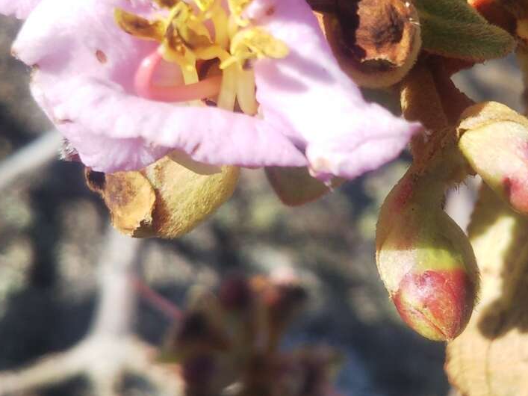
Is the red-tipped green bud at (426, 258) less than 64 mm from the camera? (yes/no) No
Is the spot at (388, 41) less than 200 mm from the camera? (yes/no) Yes
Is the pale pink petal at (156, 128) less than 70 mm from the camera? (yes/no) No
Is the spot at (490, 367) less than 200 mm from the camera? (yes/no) Yes
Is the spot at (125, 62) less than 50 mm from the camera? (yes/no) No
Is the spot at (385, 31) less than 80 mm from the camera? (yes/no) No
